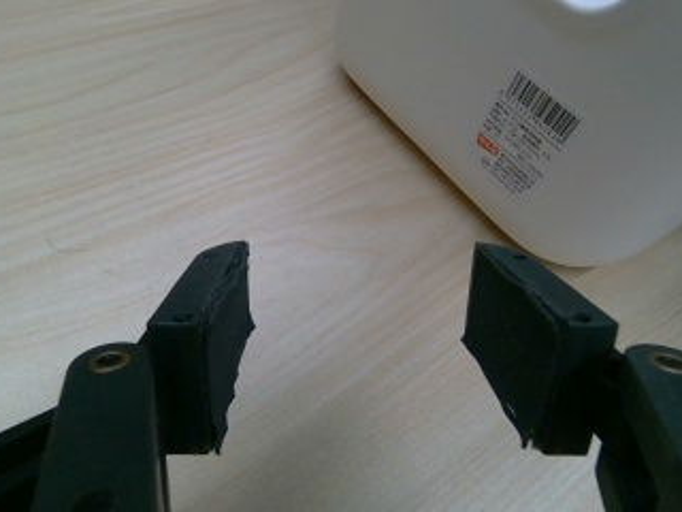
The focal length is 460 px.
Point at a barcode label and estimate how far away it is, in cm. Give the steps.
Position in the image: (527, 94)
Edge pixels: (512, 82), (571, 131)
Apparent span = √((571 - 512)² + (131 - 82)²) = 77 px
Real span ≈ 2.3 cm
Distance from the camera = focal length × real span / apparent span = 460 × 2.3 / 77 = 13.7 cm
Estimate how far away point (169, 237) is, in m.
0.168
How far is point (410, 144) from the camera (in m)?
0.210
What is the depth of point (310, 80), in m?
0.227
